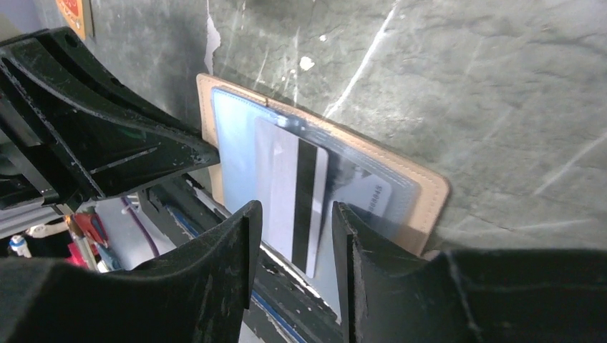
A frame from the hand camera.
* **depth margin the surface at (47, 56) over the surface at (386, 102):** 4.3 cm.
* **camera range to the surface at (367, 203):** 14.4 cm.
* **the surface at (467, 111) distance from lens:** 10.6 cm.
* **viewer distance to the surface at (585, 51):** 8.1 cm.
* **distance camera to the surface at (147, 240):** 43.1 cm.
* **the surface at (545, 321) distance from viewpoint:** 2.9 cm.
* **spatial distance the surface at (585, 51) to the surface at (545, 321):** 8.6 cm.
